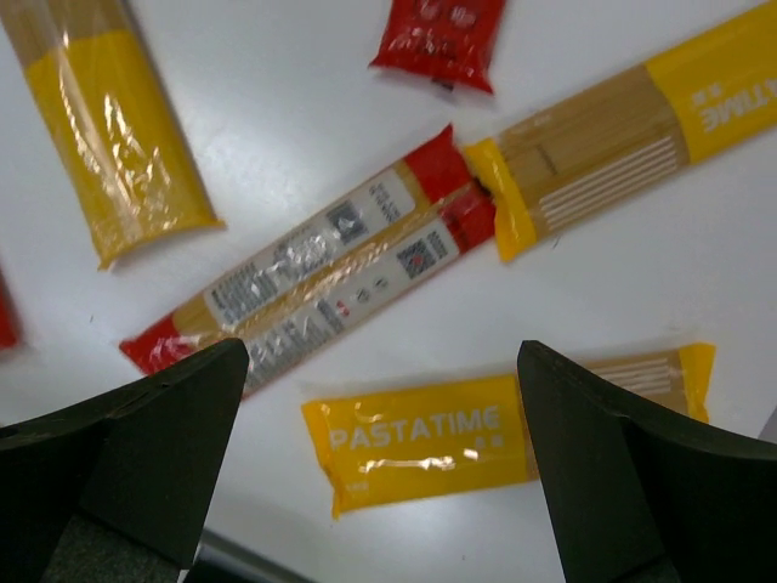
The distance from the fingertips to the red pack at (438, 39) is 26.9 centimetres.
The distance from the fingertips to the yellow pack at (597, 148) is 27.8 centimetres.
